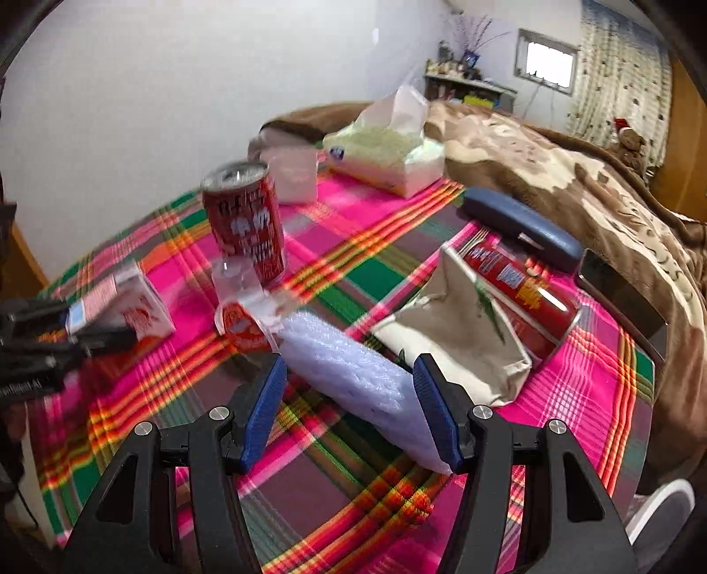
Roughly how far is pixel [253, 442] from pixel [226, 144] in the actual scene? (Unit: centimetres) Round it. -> Looks like 141 centimetres.
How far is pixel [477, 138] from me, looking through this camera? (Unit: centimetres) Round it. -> Around 69 centimetres.
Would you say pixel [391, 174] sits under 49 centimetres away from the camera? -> yes
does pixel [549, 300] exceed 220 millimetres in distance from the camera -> no
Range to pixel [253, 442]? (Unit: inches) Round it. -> Looks like 3 inches.
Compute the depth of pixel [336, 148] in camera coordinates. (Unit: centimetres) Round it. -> Pixel [336, 148] sits about 32 centimetres away.
